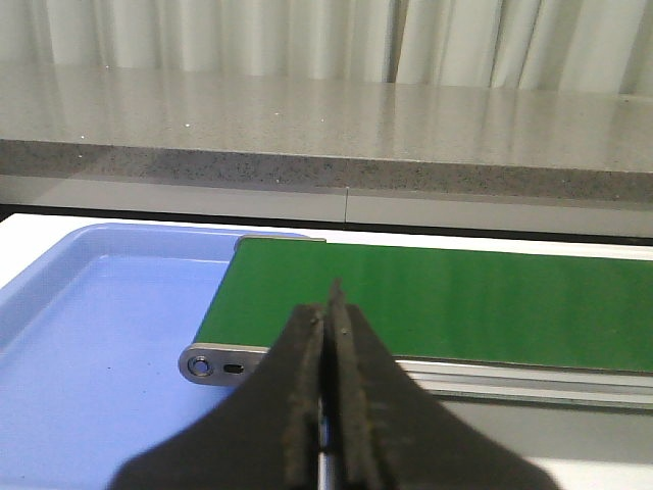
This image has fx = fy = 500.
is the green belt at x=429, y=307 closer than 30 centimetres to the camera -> no
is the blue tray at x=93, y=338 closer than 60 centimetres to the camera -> yes
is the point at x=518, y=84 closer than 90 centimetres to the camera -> no
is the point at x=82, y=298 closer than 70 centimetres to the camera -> yes
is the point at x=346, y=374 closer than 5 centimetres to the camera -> no
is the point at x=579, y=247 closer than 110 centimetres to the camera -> yes
